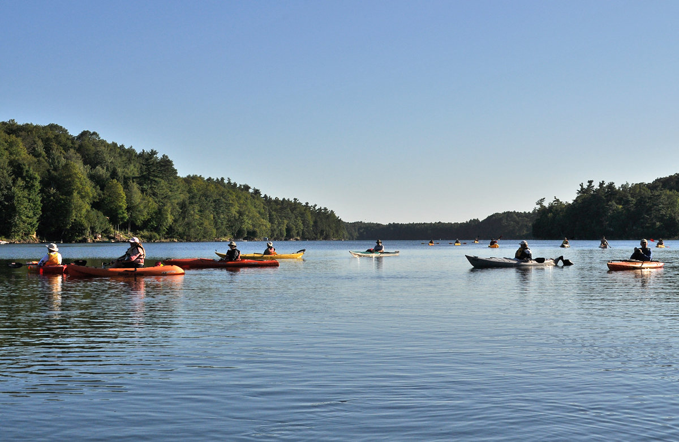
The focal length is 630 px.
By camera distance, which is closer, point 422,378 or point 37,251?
point 422,378

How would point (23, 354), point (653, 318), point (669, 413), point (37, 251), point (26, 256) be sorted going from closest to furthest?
point (669, 413), point (23, 354), point (653, 318), point (26, 256), point (37, 251)

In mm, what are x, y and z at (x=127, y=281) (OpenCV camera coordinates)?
(-10610, 3037, 31531)

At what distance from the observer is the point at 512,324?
1684 cm

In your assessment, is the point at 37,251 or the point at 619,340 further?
the point at 37,251

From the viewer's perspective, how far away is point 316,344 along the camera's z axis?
13586mm

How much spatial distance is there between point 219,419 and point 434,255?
71.7 m

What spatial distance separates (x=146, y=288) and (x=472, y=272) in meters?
21.7

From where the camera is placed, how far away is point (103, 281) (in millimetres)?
31984

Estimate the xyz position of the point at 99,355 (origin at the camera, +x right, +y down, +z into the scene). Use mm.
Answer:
(-4687, 2618, 12352)

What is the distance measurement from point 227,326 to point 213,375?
597cm

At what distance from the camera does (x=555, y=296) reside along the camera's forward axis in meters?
25.0

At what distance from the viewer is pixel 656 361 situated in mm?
11781

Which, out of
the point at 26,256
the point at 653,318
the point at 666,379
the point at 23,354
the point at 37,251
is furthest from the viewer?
the point at 37,251

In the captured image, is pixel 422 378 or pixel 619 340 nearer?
pixel 422 378

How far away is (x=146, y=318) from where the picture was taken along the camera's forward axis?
1794 cm

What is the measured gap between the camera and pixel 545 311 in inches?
778

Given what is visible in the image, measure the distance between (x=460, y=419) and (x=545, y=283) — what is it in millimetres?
25694

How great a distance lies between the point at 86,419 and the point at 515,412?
18.2ft

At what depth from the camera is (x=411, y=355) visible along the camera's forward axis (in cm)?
1229

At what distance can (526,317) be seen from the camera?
1834 centimetres

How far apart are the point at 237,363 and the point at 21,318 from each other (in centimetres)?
950

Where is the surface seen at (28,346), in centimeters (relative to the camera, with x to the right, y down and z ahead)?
(-652, 263, 1324)
